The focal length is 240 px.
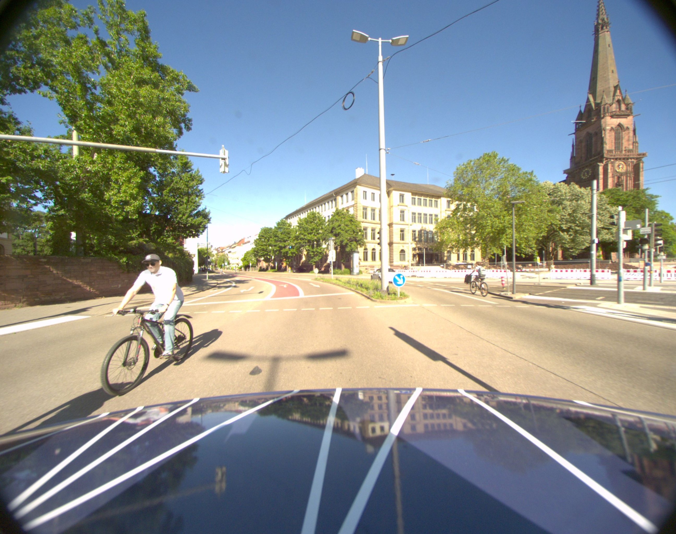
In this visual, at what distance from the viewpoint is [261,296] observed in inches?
577

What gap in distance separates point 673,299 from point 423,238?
4854 centimetres

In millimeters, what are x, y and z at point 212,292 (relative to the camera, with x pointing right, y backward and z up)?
(-9881, -18456, -1799)

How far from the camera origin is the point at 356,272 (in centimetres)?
4358

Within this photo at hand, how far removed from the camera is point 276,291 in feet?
57.2

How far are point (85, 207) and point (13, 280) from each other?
4.47 m

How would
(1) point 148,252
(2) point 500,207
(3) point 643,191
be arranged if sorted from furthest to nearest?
(3) point 643,191
(2) point 500,207
(1) point 148,252

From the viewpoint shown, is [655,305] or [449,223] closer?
[655,305]

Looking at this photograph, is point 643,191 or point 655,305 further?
point 643,191

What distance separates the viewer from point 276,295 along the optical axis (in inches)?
587

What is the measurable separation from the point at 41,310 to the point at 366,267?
150 ft

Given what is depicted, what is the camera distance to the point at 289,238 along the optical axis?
220ft

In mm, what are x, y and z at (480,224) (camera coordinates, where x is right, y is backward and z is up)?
(22577, -38062, 7165)

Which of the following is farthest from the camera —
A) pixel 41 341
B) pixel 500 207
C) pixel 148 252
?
pixel 500 207

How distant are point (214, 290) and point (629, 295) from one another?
2762 centimetres

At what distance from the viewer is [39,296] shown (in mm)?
11102

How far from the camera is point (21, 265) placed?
10.5 m

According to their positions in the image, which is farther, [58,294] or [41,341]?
[58,294]

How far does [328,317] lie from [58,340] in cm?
742

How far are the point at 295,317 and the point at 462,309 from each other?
6.18 meters

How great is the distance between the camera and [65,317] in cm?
942

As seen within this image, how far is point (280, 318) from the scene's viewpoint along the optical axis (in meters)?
8.22

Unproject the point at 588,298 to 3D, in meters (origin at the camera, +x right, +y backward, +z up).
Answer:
(12.31, -11.73, -1.41)
